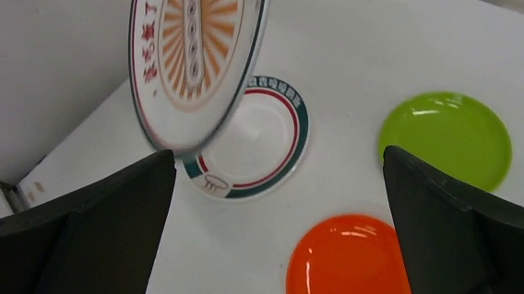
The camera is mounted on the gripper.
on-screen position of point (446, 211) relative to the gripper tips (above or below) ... below
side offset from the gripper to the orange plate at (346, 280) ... 67 mm right
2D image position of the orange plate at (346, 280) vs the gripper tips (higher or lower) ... lower
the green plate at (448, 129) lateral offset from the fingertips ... 204 mm right
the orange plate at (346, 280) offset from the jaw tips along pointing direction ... 31 mm
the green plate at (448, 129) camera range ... 457 mm
